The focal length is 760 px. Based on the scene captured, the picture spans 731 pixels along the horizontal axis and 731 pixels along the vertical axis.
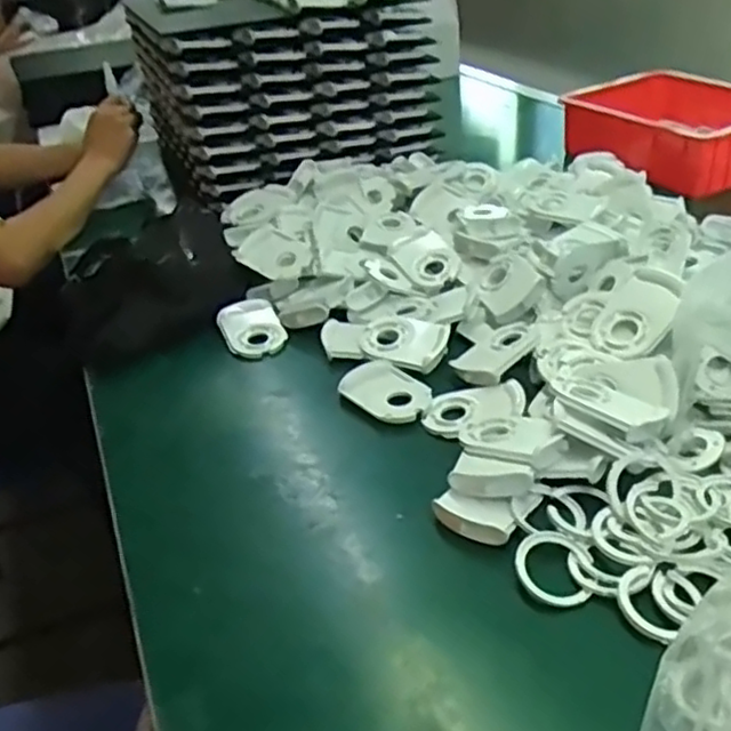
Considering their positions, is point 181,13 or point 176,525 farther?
point 181,13

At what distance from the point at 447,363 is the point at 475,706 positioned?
13.63 inches

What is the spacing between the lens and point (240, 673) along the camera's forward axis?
438mm

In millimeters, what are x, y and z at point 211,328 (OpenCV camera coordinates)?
(-163, -39, 819)

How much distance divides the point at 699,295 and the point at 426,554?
11.34 inches

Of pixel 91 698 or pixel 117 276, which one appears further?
pixel 91 698

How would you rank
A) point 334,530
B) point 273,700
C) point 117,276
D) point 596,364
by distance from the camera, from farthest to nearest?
point 117,276
point 596,364
point 334,530
point 273,700

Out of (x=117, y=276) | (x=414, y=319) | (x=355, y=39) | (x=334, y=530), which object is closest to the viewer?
(x=334, y=530)

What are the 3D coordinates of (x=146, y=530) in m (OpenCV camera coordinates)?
(-0.163, 0.123, 0.569)

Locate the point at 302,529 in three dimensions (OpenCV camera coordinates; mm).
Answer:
(-46, 119, 548)

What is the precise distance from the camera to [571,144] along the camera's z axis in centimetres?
118.1

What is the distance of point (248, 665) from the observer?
0.44 meters

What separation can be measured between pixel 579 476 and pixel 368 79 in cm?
79.5

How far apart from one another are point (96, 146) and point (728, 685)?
3.541 feet

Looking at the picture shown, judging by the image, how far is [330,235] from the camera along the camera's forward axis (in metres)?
0.89

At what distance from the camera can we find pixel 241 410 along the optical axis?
69.4 cm

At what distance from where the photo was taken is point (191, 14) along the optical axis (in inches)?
47.06

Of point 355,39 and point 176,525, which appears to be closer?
point 176,525

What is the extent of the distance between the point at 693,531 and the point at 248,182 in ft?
2.71

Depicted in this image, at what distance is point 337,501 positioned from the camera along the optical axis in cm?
57.3

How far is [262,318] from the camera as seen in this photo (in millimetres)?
810

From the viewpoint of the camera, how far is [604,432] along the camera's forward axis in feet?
1.76

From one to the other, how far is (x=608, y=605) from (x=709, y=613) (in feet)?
0.32
